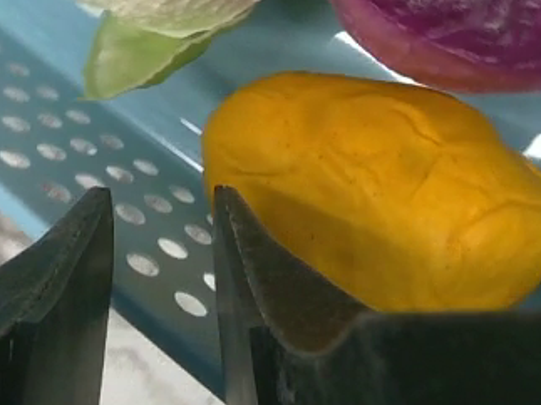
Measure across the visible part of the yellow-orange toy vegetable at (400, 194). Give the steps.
Actual span ~ 7.6 cm
Endpoints: (241, 88), (536, 285)
Span in pixels = sqrt((536 - 241)**2 + (285 - 88)**2) = 355 px
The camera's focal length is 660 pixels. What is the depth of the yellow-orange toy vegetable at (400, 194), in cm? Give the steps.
Depth = focal length * actual span / span in pixels = 660 * 7.6 / 355 = 14.1 cm
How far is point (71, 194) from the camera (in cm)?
17.9
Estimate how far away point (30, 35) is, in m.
0.248
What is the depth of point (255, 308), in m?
0.079
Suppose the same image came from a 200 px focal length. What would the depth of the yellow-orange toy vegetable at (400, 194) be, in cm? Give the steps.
Depth = focal length * actual span / span in pixels = 200 * 7.6 / 355 = 4.3 cm
